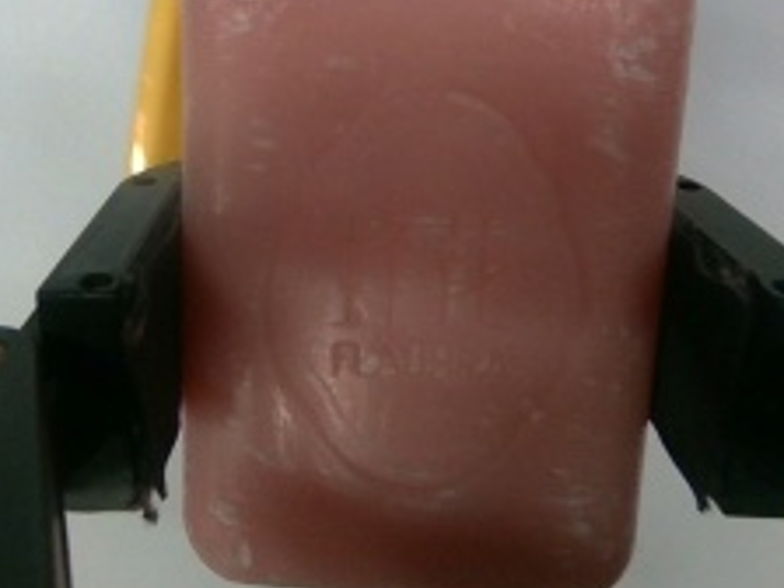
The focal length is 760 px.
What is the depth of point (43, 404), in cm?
6.2
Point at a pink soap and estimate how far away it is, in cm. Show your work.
Pixel: (439, 50)
Edges: (185, 240), (664, 261)
Apparent span = sqrt((664 - 185)**2 + (261 - 240)**2) = 479 px
True span ~ 4.5 cm
Distance = focal length * true span / apparent span = 760 * 4.5 / 479 = 7.1 cm
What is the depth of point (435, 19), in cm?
6.5
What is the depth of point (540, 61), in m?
0.065
